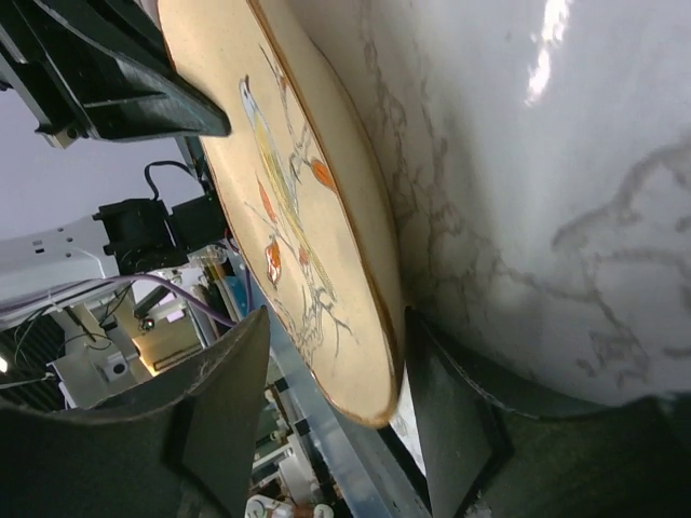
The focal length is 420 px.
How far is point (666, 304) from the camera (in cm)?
6.2
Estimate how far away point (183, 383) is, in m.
0.084
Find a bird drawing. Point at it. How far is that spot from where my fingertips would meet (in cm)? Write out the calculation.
Where the fingertips would meet: pixel (338, 318), depth ≈ 14.9 cm
Bird drawing: pixel (284, 180), depth ≈ 18.9 cm
Forward = object depth − fingertip depth = 18.9 − 14.9 = 4.0 cm
Right of the fingertips ≈ -2.5 cm
Down from the fingertips ≈ -5.6 cm
Total distance = √(forward² + right² + down²) = √(4.0² + (-2.5)² + (-5.6)²) = 7.3 cm
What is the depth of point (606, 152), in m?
0.061
